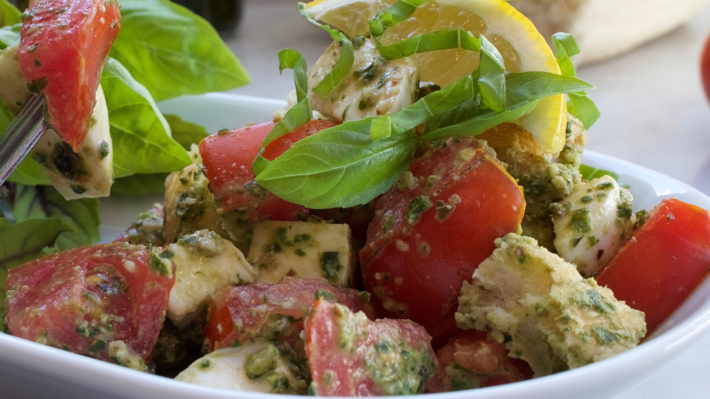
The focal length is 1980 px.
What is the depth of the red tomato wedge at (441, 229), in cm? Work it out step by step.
Endpoints: (482, 141), (381, 316)
Actual size ≈ 4.1 cm
Apparent size = √((482 - 381)² + (316 - 141)²) = 202 px
Depth = focal length × actual size / apparent size = 1980 × 4.1 / 202 = 40.2 cm
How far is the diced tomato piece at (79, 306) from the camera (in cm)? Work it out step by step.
Endpoints: (4, 304), (168, 304)
Actual size ≈ 3.3 cm
Apparent size = 168 - 4 = 164 px
Depth = focal length × actual size / apparent size = 1980 × 3.3 / 164 = 39.8 cm
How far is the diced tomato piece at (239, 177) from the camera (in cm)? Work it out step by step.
Endpoints: (220, 207), (333, 124)
Actual size ≈ 3.0 cm
Apparent size = √((333 - 220)² + (207 - 124)²) = 140 px
Depth = focal length × actual size / apparent size = 1980 × 3.0 / 140 = 42.4 cm
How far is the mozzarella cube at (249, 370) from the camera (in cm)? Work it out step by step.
Endpoints: (176, 376), (307, 385)
Actual size ≈ 2.6 cm
Apparent size = √((307 - 176)² + (385 - 376)²) = 131 px
Depth = focal length × actual size / apparent size = 1980 × 2.6 / 131 = 39.3 cm
